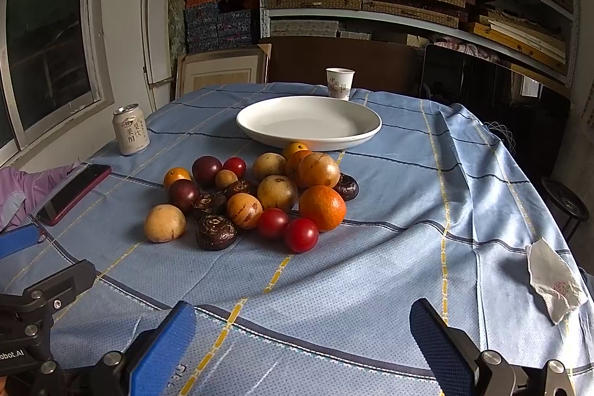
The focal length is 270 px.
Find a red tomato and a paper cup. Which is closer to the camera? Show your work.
Red tomato: at (301, 235), depth ≈ 23.7 cm
Paper cup: at (340, 79), depth ≈ 58.8 cm
Comparison: 23.7 < 58.8
Closer: red tomato
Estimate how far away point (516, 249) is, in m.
0.248
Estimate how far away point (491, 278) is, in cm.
21.9
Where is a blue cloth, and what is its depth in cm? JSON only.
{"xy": [303, 384], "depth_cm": 14.7}
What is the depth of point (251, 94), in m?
0.695
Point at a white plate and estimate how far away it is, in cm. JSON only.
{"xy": [327, 124], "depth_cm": 48.8}
